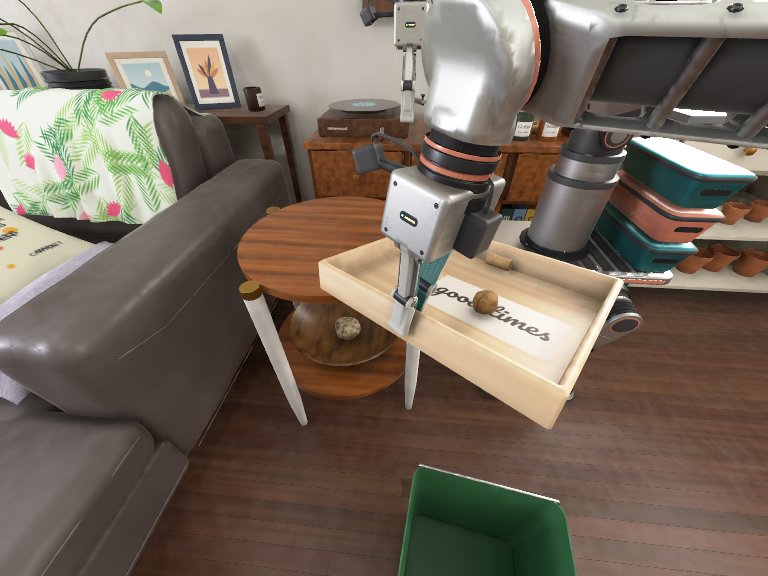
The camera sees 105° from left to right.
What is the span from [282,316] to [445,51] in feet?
4.62

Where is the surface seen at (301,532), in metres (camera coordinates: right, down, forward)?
(-0.230, 0.682, 0.820)

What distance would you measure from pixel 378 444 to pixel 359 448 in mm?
65

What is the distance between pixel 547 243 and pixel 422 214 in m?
0.76

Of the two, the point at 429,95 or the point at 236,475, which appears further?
the point at 236,475

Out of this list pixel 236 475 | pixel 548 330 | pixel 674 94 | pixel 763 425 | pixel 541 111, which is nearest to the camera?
pixel 674 94

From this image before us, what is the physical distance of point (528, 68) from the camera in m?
0.17

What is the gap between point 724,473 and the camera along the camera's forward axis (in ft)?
3.01

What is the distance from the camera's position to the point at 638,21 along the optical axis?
5.55 inches

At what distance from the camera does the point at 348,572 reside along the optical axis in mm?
757

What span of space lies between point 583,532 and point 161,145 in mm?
1750

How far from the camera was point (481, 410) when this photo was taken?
108.0cm

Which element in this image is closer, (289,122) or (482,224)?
(482,224)

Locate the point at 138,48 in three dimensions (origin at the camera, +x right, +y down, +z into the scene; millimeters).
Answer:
(-1154, -1126, 1382)

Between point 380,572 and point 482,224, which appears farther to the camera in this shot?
point 380,572

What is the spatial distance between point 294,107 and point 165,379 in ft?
4.49

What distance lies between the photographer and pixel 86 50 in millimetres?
1406

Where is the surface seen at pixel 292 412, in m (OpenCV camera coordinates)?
(-0.337, 0.459, 1.083)

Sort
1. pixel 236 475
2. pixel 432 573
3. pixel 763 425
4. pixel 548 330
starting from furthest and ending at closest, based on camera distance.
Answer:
1. pixel 763 425
2. pixel 236 475
3. pixel 432 573
4. pixel 548 330

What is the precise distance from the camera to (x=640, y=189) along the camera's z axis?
2.545ft

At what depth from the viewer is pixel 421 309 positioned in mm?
353

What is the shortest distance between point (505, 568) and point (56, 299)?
121.1cm

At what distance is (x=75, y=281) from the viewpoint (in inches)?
25.08
